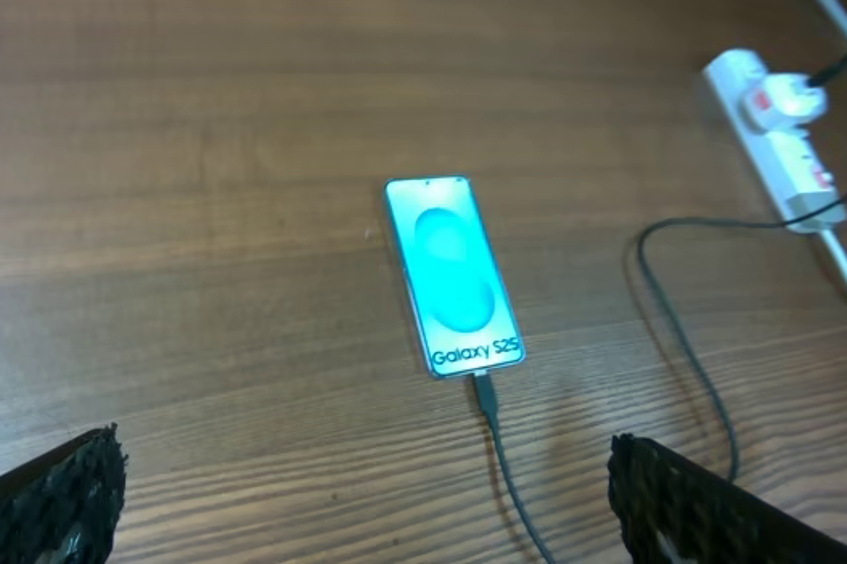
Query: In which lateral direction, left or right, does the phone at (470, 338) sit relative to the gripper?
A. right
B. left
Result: A
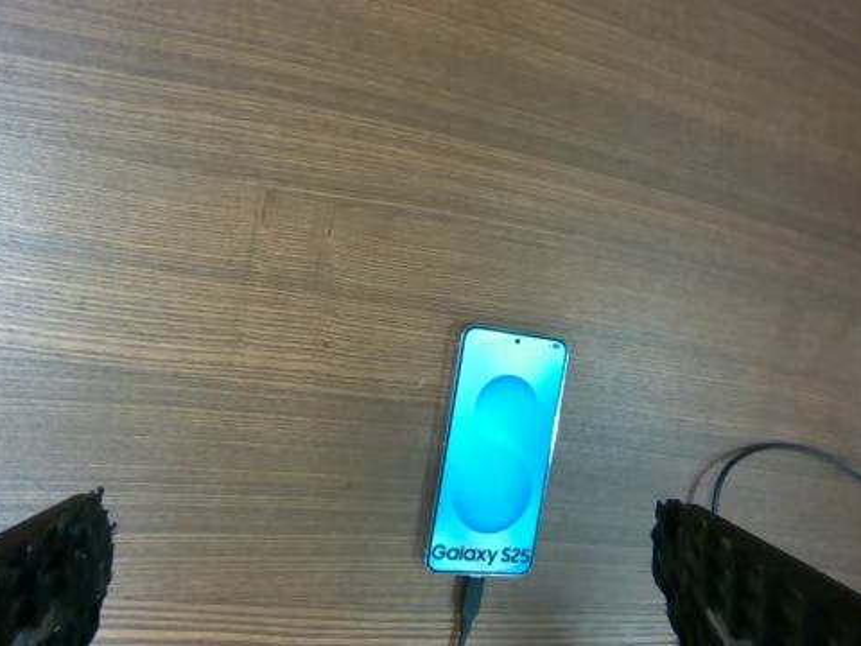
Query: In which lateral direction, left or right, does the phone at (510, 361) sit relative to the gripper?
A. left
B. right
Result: B
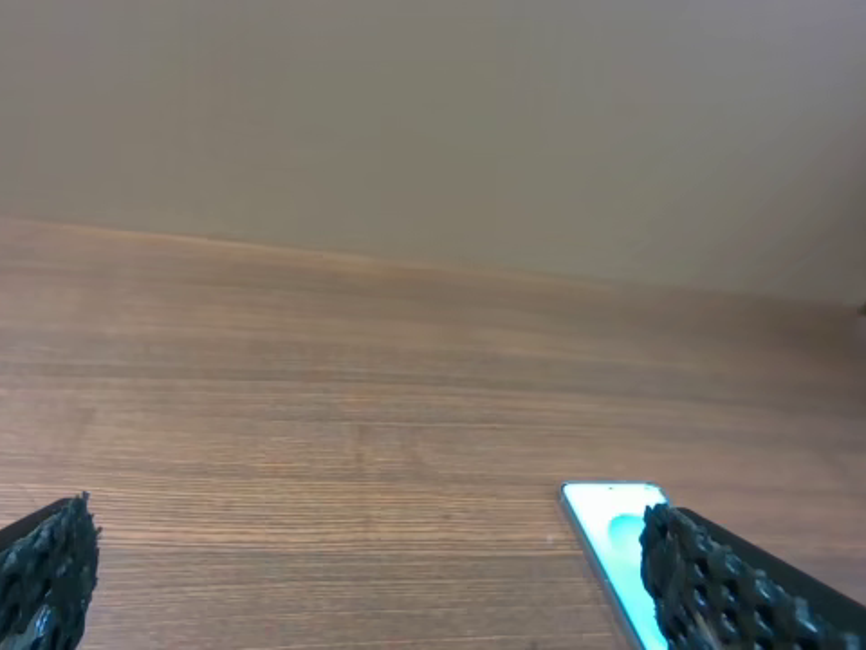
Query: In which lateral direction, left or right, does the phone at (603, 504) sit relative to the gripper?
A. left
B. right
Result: B
